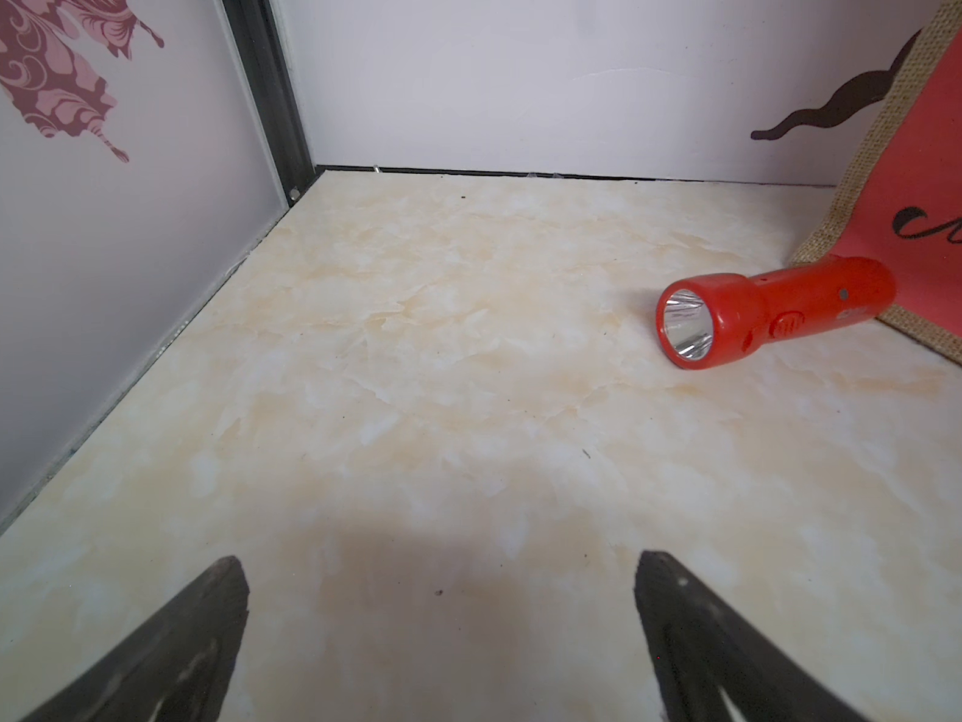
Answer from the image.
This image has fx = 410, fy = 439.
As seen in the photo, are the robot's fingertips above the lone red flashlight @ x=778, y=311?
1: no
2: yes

1

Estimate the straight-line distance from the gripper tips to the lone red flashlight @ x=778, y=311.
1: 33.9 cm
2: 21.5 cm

2

